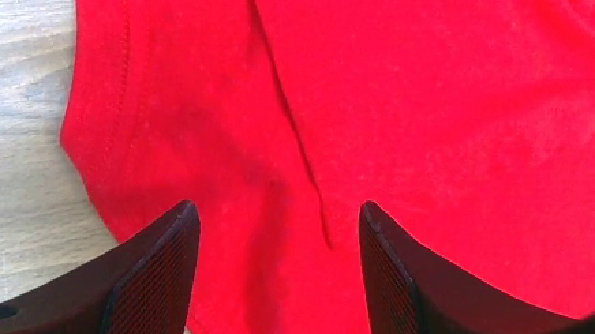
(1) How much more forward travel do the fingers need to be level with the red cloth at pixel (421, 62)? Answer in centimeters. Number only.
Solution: 9.6
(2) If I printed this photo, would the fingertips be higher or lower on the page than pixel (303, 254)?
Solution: higher
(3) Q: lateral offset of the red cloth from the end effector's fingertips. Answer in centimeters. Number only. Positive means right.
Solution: +6.0
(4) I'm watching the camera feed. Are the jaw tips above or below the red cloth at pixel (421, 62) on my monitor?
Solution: below
